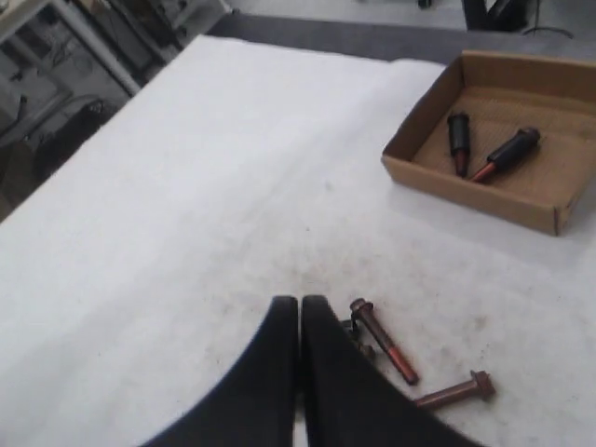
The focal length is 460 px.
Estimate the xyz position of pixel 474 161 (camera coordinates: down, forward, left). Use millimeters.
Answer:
(-38, 427, -164)

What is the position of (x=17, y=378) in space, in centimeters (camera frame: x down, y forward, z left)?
(18.9, 49.6, 30.2)

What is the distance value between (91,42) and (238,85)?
4.362ft

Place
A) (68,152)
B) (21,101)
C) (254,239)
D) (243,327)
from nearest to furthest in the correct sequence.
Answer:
(243,327) < (254,239) < (68,152) < (21,101)

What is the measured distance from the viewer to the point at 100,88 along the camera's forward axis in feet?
8.544

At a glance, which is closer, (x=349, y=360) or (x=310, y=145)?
(x=349, y=360)

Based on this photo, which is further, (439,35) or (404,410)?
(439,35)

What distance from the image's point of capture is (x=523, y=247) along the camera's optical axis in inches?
14.26

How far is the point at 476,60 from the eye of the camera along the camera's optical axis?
1.513ft

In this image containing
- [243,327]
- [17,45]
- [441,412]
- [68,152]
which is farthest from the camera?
[17,45]

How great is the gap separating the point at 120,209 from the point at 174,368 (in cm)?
26.1

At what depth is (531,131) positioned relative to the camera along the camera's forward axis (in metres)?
0.404

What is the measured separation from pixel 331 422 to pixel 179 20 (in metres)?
2.897

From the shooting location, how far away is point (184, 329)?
44.5cm

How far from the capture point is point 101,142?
73.5cm

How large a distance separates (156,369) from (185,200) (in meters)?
0.206

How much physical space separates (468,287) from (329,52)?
0.401 metres

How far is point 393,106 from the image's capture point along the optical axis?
1.697 feet

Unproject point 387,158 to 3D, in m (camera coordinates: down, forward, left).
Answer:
(-0.040, 0.420, -0.082)

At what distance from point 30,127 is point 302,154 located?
2643 millimetres

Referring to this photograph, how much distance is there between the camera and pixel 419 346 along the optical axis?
1.142 ft

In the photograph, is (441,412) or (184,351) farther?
(184,351)

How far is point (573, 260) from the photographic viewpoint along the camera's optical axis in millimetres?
342
